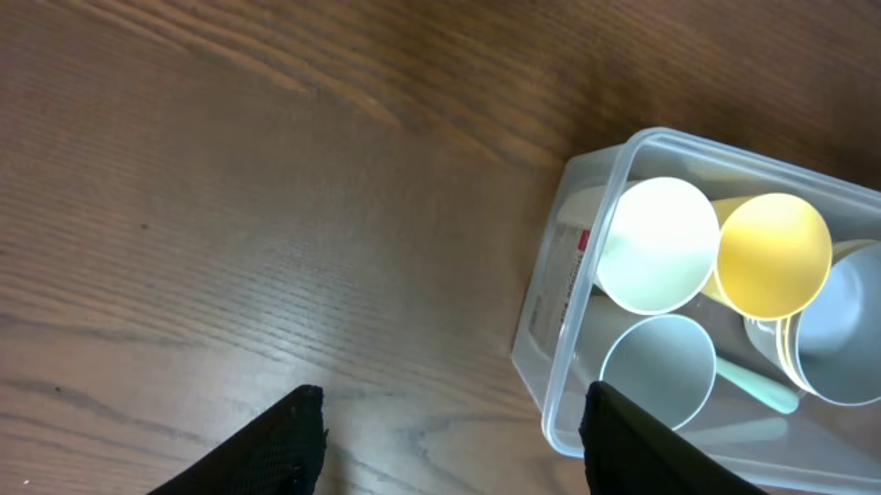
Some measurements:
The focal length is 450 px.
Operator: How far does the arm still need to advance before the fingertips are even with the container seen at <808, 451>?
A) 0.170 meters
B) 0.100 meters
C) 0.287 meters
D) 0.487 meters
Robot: A
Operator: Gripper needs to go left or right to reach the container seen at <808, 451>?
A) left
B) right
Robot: B
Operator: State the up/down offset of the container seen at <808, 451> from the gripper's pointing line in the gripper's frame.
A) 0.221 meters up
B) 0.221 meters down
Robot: B
